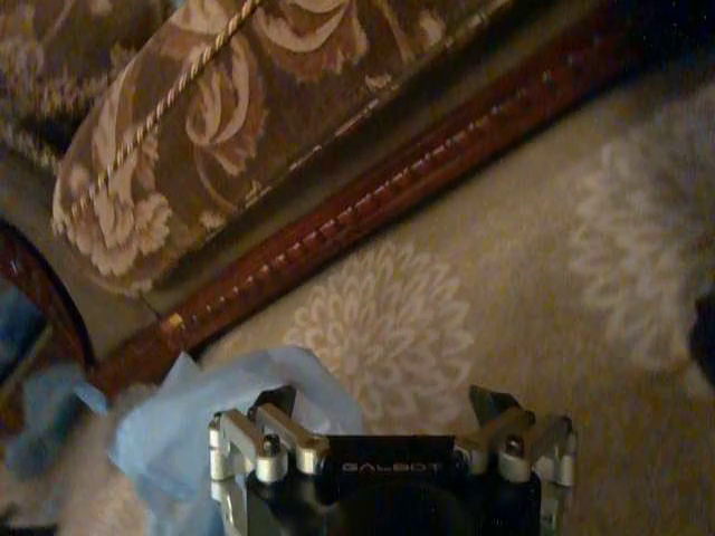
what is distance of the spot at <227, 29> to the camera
467 mm from the camera.
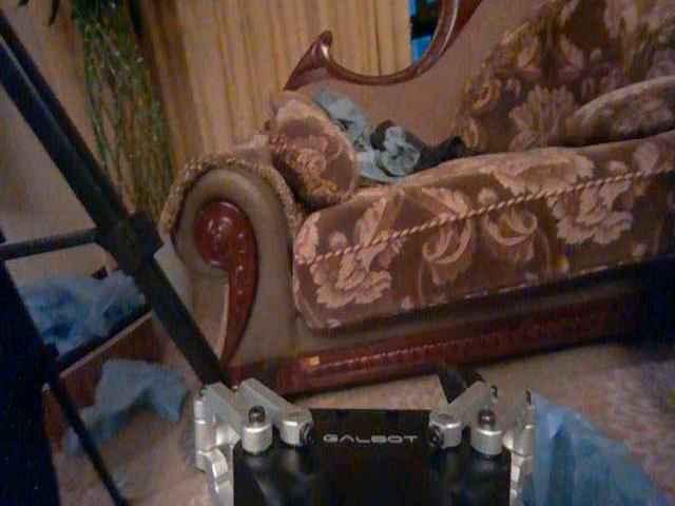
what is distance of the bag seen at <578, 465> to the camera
521 mm from the camera.
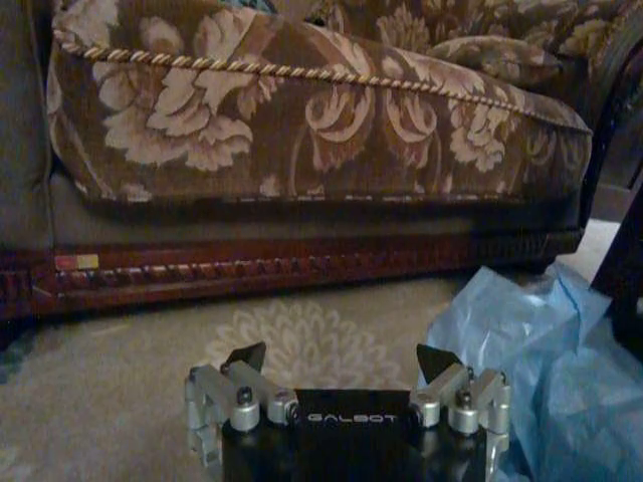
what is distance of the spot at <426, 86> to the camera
632 mm from the camera.
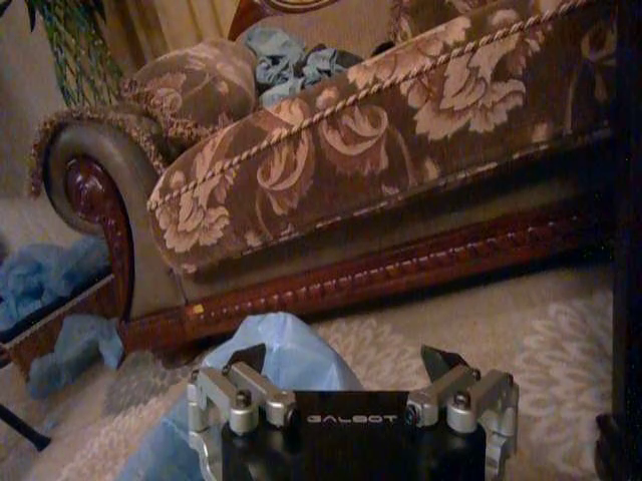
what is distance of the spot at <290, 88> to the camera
1159 mm from the camera.
